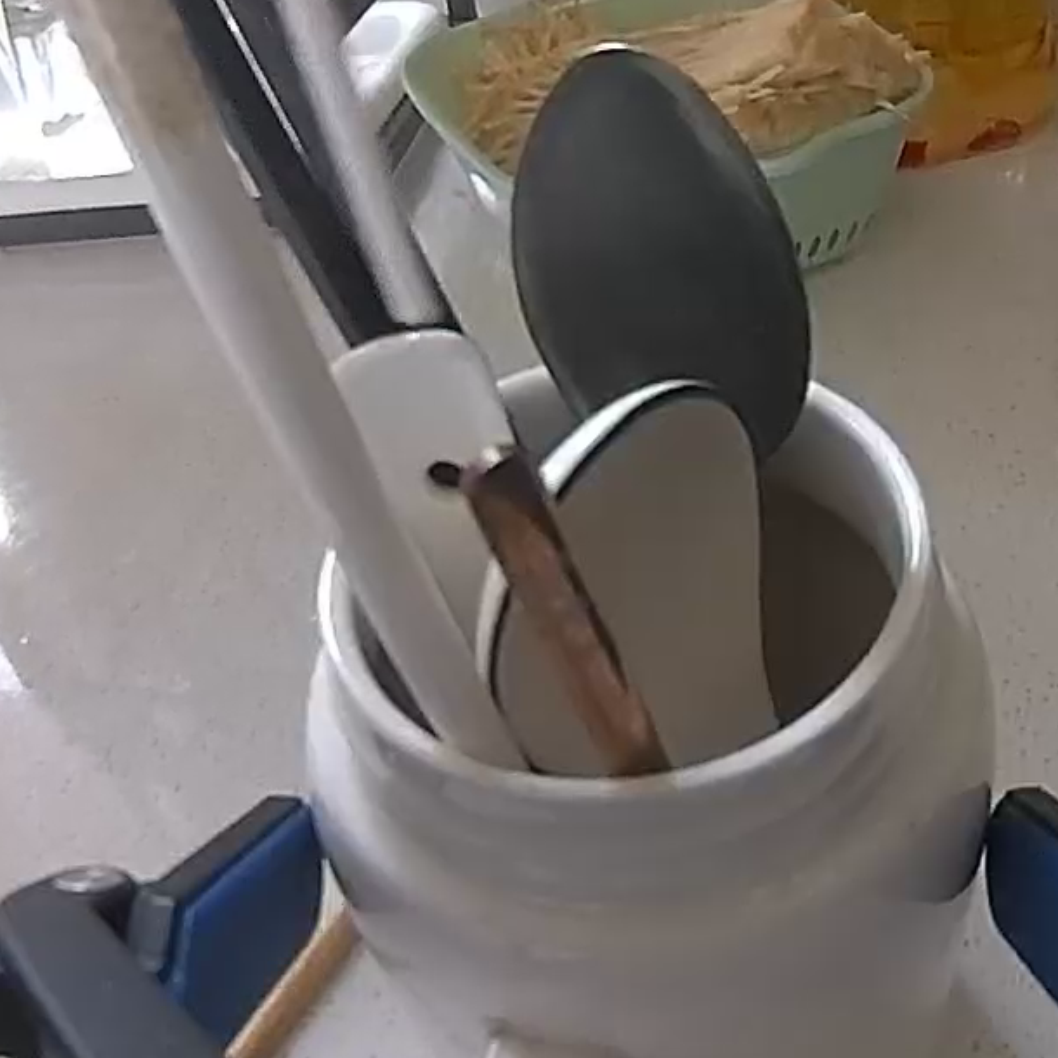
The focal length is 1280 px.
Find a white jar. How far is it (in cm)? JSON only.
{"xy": [710, 965], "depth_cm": 10.9}
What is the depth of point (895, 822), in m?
0.113
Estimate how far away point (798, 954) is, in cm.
11.2
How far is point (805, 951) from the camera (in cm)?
11.2
